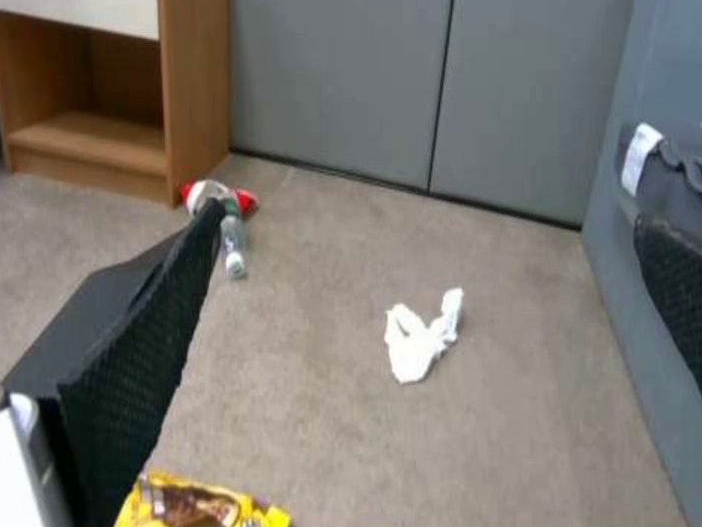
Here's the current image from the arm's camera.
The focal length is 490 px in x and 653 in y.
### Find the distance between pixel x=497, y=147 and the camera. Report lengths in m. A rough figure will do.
The camera is 1.2 m from pixel x=497, y=147.

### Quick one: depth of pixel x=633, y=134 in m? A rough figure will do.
The depth is 0.8 m.

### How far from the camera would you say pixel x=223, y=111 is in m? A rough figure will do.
Estimated at 1.3 m.

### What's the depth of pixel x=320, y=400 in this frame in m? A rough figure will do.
Maybe 0.7 m.

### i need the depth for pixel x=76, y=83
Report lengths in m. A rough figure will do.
I'd estimate 1.3 m.

